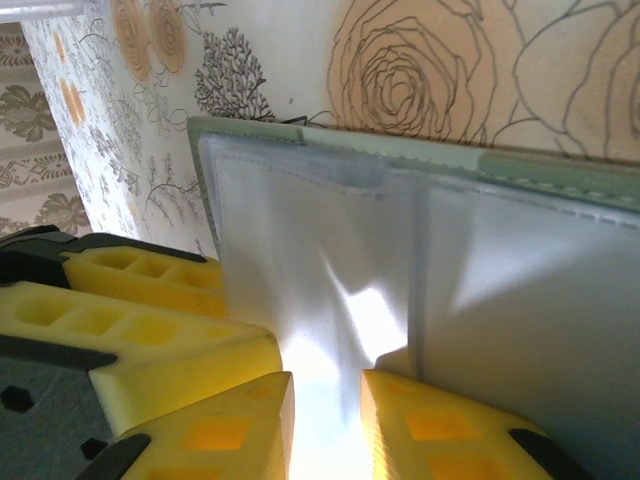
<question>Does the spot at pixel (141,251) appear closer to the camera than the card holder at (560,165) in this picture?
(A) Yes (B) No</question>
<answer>(B)</answer>
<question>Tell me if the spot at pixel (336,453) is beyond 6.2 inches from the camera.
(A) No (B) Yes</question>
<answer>(A)</answer>
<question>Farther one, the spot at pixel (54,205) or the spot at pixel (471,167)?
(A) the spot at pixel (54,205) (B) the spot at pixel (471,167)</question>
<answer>(A)</answer>
